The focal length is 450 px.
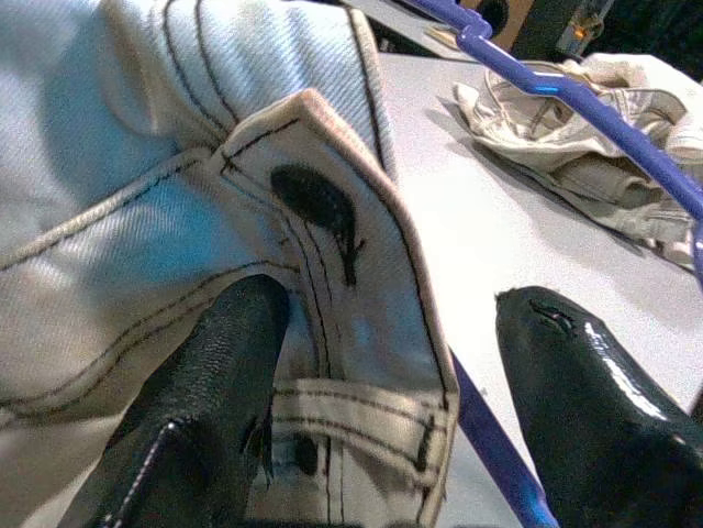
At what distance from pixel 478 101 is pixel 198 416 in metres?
0.596

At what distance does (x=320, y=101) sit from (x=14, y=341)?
82mm

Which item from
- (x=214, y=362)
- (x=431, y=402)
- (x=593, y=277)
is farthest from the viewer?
(x=593, y=277)

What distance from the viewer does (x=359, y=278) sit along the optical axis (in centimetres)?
9.0

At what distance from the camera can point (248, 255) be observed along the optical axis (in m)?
0.104

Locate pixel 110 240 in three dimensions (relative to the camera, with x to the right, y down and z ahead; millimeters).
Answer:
(-51, -5, 93)

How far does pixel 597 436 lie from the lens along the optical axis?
0.064m

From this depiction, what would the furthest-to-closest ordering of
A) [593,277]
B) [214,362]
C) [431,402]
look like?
[593,277] → [431,402] → [214,362]

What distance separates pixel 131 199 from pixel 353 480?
0.078 metres

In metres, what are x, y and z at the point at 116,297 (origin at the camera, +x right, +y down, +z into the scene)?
(-0.053, 0.007, 0.098)

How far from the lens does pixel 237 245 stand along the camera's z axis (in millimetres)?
103

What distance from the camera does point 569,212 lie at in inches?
21.18

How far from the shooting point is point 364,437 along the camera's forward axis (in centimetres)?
9.9

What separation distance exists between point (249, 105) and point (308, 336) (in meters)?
0.054

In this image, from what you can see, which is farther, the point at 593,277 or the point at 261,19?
the point at 593,277

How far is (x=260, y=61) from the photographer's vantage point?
0.242 feet

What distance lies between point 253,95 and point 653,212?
557 mm

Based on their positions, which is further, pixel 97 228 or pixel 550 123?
pixel 550 123

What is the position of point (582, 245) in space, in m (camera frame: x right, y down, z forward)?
(0.247, -0.020, 0.487)

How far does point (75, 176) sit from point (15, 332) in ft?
0.116

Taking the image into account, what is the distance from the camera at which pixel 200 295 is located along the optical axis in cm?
10.8

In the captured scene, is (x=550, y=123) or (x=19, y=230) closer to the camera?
(x=19, y=230)

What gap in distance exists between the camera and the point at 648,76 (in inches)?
18.49
